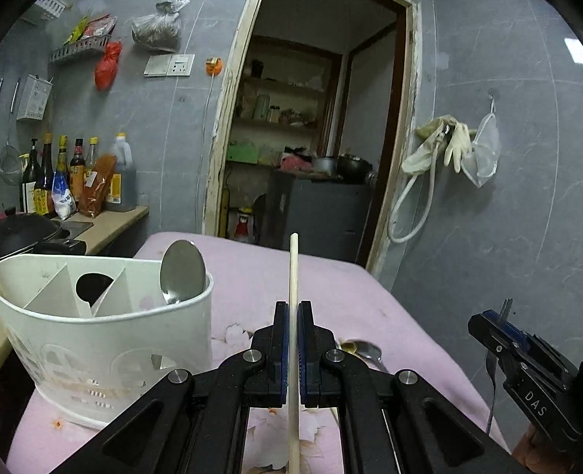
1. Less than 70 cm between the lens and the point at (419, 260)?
No.
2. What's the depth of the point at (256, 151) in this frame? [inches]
72.6 in.
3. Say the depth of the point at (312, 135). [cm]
207.6 cm.
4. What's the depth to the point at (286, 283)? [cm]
39.1 cm.
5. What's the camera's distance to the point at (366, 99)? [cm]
143.7 cm.
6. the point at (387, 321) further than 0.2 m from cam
Yes.
